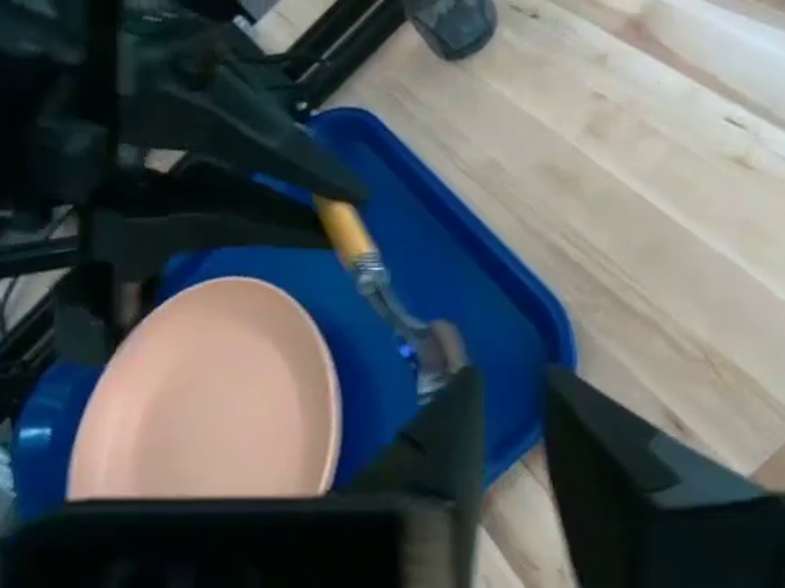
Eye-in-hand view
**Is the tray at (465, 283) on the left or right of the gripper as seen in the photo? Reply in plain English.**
The tray at (465, 283)? left.

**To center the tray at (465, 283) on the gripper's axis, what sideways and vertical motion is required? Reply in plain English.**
Go 13 millimeters to the left and 72 millimeters down.

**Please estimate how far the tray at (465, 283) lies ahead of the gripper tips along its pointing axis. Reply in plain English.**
271 millimeters in the pointing direction.

